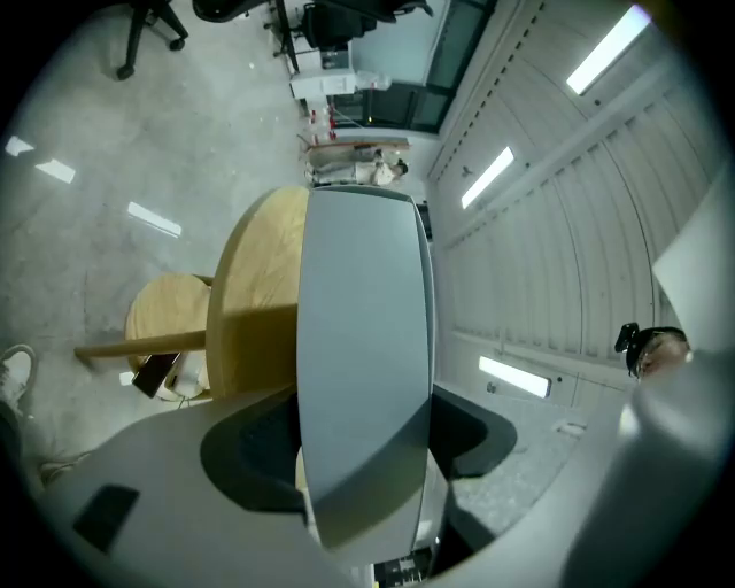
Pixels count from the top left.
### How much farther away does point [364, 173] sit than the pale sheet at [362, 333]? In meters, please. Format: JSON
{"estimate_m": 3.2}

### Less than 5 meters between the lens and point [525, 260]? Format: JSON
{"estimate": true}

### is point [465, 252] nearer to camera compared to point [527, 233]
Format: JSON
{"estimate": false}

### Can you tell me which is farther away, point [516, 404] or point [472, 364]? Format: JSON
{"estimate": "point [472, 364]"}

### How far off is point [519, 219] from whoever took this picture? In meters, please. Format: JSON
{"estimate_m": 2.2}

